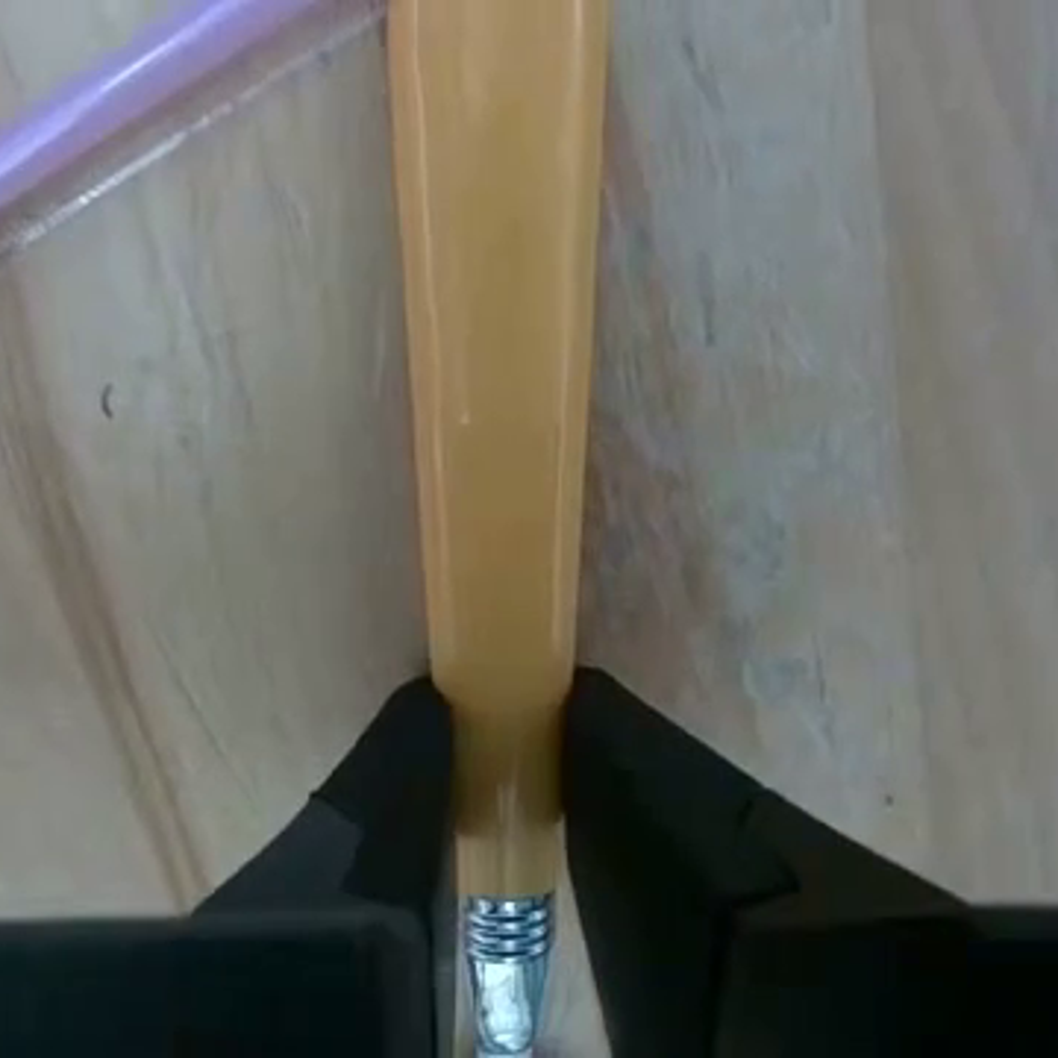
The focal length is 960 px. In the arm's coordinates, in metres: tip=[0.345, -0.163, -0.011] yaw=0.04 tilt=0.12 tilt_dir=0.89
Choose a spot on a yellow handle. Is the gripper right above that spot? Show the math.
Yellow handle: pixel (498, 60)
Spot straight below the gripper: (499, 703)
Gap right in the picture: about -0.003 m
Gap up in the picture: about 0.064 m
Picture right, in the arm's axes = (cos(yaw), sin(yaw)) = (cos(0.04), sin(0.04)) = (0.999, 0.040)
Picture up, in the arm's axes = (-sin(yaw), cos(yaw)) = (-0.040, 0.999)
Move = gap right * picture right + gap up * picture up = -0.003 * (0.999, 0.040) + 0.064 * (-0.040, 0.999) = (-0.006, 0.064) m
Goal = tip + move = (0.345, -0.163) + (-0.006, 0.064) = (0.339, -0.099) m
Distance to move = sqrt((-0.006)^2 + 0.064^2) = 0.064 m
Lined up (within 0.02 m)? 0.064 >= 0.02, so no
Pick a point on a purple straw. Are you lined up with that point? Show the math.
Purple straw: pixel (183, 48)
Spot straight below the gripper: (499, 703)
Gap right in the picture: about -0.030 m
Gap up in the picture: about 0.067 m
Picture right, in the arm's axes = (cos(yaw), sin(yaw)) = (cos(0.04), sin(0.04)) = (0.999, 0.040)
Picture up, in the arm's axes = (-sin(yaw), cos(yaw)) = (-0.040, 0.999)
Move = gap right * picture right + gap up * picture up = -0.030 * (0.999, 0.040) + 0.067 * (-0.040, 0.999) = (-0.033, 0.066) m
Goal = tip + move = (0.345, -0.163) + (-0.033, 0.066) = (0.312, -0.097) m
Distance to move = sqrt((-0.033)^2 + 0.066^2) = 0.074 m
Lined up (within 0.02 m)? 0.074 >= 0.02, so no
